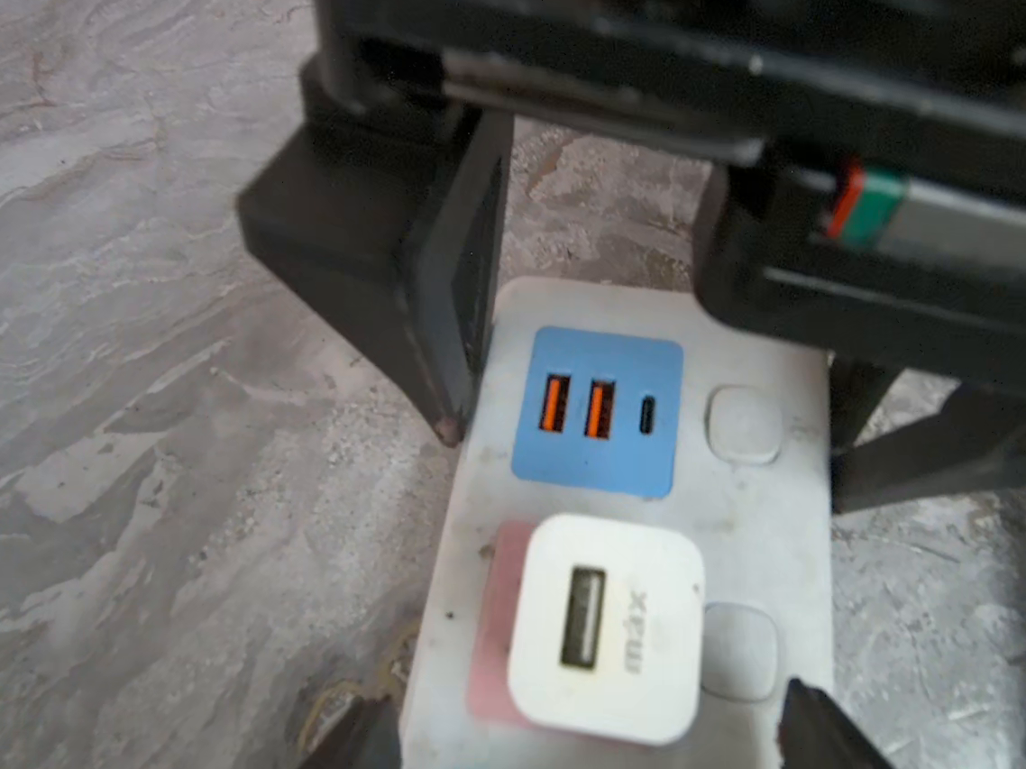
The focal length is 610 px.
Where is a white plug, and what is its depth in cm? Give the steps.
Location: (613, 589)
Edges: (517, 614), (700, 643)
Size in the image = √((700 - 517)² + (643 - 614)²) = 185 px
Physical size ≈ 2.7 cm
Depth = focal length · physical size / size in the image = 610 · 2.7 / 185 = 8.9 cm
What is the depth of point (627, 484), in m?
0.123
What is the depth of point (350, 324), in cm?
8.5
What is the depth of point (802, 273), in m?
0.063
